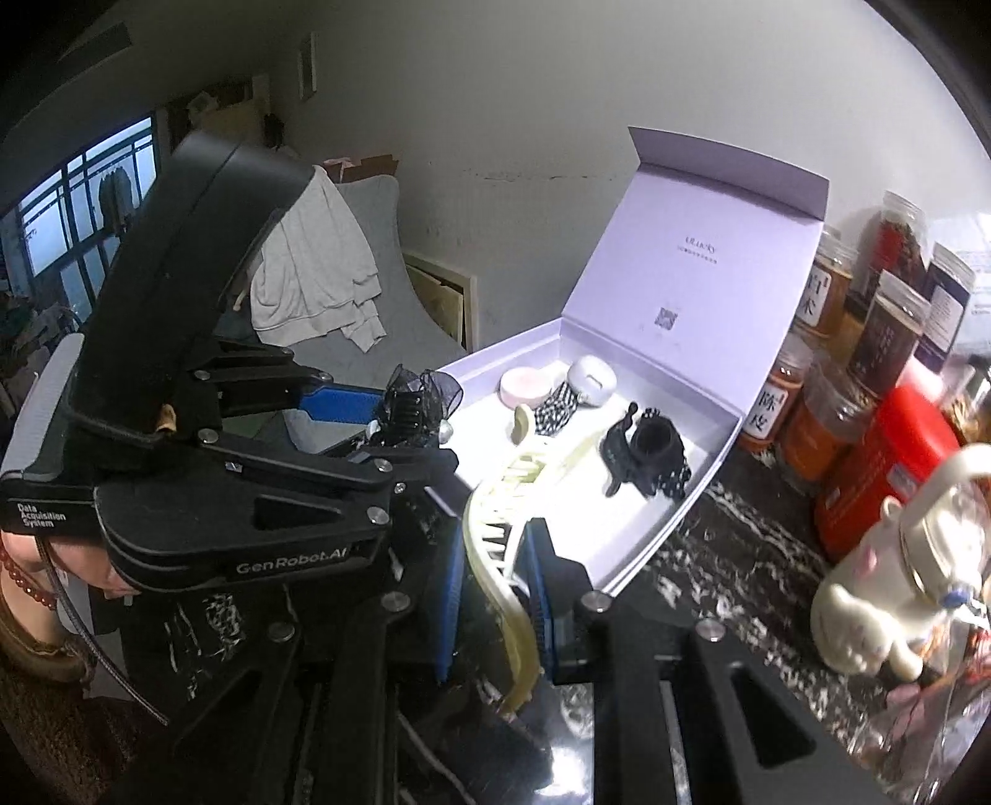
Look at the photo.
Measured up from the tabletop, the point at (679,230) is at 7.0in.
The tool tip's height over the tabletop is 5.1in.
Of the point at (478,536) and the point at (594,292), the point at (478,536) is higher.
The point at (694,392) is 2.2in above the tabletop.
